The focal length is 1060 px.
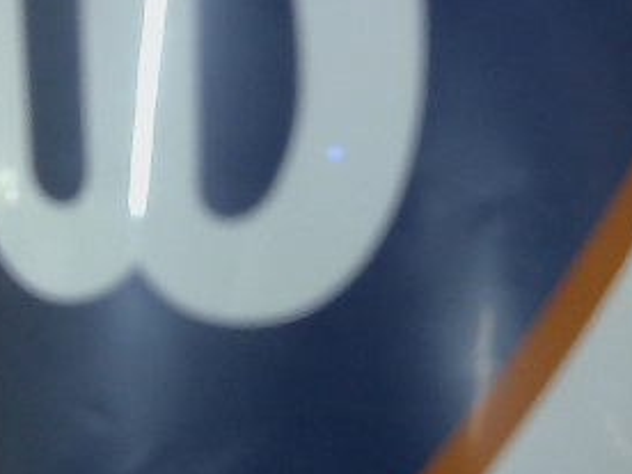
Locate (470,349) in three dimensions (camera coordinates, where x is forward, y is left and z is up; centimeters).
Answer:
(12.1, -1.7, -1.2)

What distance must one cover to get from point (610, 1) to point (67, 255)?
0.066 meters

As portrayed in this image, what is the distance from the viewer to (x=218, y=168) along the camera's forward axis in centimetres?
11.2

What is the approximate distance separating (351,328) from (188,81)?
0.032 metres

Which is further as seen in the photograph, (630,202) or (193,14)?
(630,202)

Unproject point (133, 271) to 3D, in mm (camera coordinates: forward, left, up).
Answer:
(117, 20, -4)

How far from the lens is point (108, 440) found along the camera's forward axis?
0.123 m

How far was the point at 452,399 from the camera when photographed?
0.122 metres

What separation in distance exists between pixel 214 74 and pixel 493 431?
51 millimetres

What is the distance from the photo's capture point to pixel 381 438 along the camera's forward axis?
0.120m

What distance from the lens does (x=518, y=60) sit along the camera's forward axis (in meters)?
0.114

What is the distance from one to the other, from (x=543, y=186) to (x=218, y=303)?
1.49 inches

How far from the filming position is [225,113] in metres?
0.110

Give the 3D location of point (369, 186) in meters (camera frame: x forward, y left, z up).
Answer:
(0.114, -0.006, 0.005)

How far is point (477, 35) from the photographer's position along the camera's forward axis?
0.112 meters

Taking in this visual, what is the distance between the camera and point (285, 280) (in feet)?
0.379

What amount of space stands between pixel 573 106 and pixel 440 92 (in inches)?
0.62

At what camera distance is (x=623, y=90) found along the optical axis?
0.121 meters
